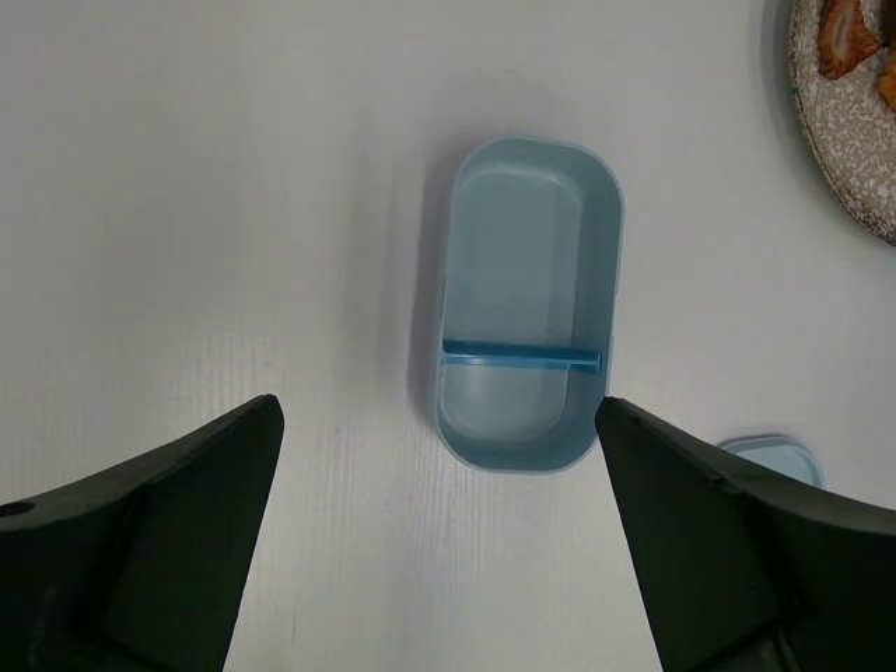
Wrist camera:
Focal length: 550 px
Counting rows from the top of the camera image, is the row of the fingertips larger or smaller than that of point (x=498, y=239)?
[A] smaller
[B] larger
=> B
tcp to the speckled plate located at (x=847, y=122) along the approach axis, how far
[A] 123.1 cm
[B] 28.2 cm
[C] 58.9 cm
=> B
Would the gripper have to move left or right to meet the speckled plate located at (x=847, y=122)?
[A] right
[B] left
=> A
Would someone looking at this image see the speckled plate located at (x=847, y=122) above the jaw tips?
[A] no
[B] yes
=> B
